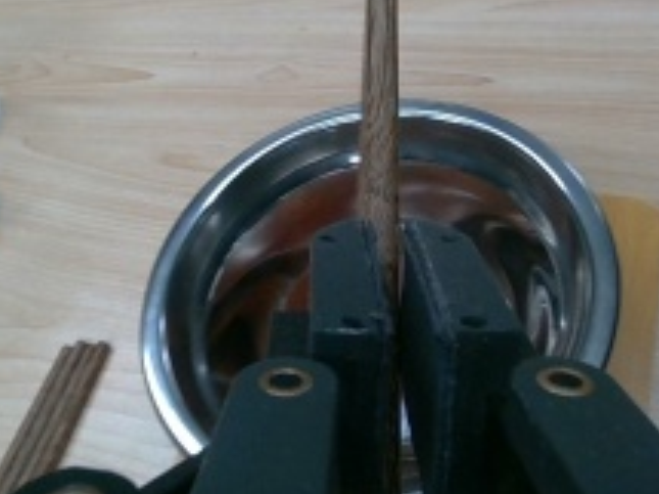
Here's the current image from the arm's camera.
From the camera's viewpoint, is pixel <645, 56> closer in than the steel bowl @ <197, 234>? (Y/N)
N
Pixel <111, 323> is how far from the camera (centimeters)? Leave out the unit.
26.6
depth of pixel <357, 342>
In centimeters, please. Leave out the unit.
7.8
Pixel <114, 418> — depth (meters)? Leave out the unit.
0.242
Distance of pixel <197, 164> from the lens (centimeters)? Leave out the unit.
30.4
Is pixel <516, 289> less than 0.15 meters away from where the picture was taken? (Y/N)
N
